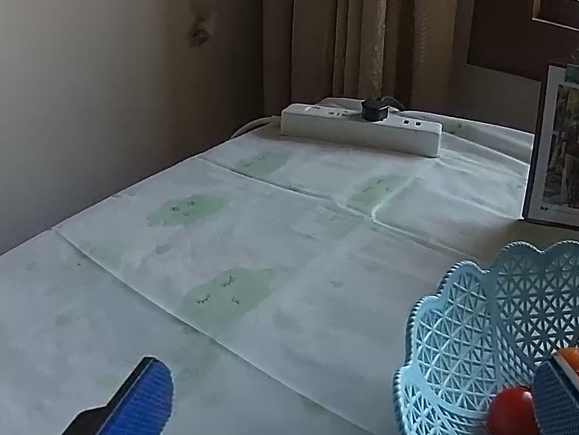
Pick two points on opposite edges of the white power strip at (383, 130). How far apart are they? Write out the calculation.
Physical size ≈ 18.7 cm
Edge pixels: (281, 114), (441, 139)
Apparent size = √((441 − 281)² + (139 − 114)²) = 162 px
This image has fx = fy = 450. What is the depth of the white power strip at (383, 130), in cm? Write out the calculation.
Distance = focal length × physical size ÷ apparent size = 450 × 18.7 ÷ 162 = 51.9 cm
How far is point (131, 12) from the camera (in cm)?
58.6
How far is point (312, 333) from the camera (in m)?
0.248
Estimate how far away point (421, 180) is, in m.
0.432
